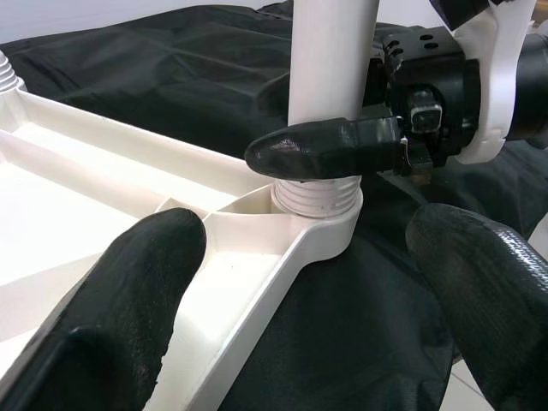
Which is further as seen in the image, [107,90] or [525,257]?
[107,90]

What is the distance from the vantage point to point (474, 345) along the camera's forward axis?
70mm

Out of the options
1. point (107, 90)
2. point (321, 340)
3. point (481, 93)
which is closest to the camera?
point (481, 93)

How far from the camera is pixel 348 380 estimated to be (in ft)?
0.500

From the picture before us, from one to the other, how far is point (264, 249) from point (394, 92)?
97 millimetres

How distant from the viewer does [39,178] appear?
0.231m

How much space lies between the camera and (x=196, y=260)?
9.6cm

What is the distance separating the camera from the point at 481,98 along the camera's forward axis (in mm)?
133

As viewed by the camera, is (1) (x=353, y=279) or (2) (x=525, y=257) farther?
(1) (x=353, y=279)

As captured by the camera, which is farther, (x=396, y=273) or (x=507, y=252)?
(x=396, y=273)

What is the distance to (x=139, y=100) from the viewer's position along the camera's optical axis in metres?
0.311

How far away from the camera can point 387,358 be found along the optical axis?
0.161m

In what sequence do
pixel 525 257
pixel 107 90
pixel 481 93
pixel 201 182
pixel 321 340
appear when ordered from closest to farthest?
pixel 525 257 → pixel 481 93 → pixel 321 340 → pixel 201 182 → pixel 107 90

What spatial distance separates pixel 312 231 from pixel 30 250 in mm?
157

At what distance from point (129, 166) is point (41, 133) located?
90 mm

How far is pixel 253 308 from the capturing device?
0.450ft

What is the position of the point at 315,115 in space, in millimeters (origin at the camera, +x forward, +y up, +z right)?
(154, 40, 17)

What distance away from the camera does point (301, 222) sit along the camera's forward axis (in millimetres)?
175

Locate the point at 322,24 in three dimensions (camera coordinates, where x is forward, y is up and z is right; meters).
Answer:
(0.133, 0.070, 0.018)

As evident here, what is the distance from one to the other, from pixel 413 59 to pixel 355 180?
5.9 cm

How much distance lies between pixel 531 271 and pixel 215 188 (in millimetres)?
180

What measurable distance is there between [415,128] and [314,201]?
0.057 metres

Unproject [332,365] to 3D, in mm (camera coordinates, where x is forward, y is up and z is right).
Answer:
(156, -73, 26)
